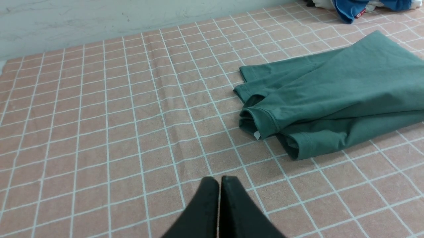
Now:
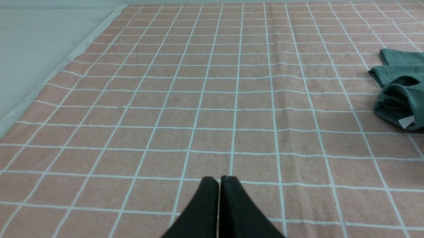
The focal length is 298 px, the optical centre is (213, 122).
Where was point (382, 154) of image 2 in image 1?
[248, 161]
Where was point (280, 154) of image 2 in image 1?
[181, 183]
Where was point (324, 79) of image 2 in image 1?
[202, 105]
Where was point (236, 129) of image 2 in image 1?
[144, 171]
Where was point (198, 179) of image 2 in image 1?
[123, 226]
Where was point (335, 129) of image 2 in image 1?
[216, 150]
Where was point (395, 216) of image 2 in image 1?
[260, 207]
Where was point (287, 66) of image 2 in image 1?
[173, 100]
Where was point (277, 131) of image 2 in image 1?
[176, 164]
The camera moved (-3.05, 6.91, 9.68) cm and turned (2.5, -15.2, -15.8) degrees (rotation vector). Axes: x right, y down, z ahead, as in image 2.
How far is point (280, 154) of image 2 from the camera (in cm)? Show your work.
In image 1: (181, 183)
Lens distortion: small
With the camera's turn undone = (181, 183) rotated by (-2.5, 15.2, 15.8) degrees = (242, 196)
Shift in y = 196 − 154 = 42 px
Pixels from centre = 196 − 122 = 74 px
Depth = (focal length × move down − pixels from centre × move ahead) / shift = (298 × 6.91 − 74 × 9.68) / 42 = (2059.18 − 716.32) / 42 = 1342.86 / 42 = 32.0 cm
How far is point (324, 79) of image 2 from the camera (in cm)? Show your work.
In image 1: (202, 105)
Lens distortion: small
With the camera's turn undone = (202, 105) rotated by (-2.5, 15.2, 15.8) degrees = (285, 126)
Shift in y = 126 − 79 = 47 px
Pixels from centre = 126 − 122 = 4 px
Depth = (focal length × move down − pixels from centre × move ahead) / shift = (298 × 6.91 − 4 × 9.68) / 47 = (2059.18 − 38.72) / 47 = 2020.46 / 47 = 43.0 cm
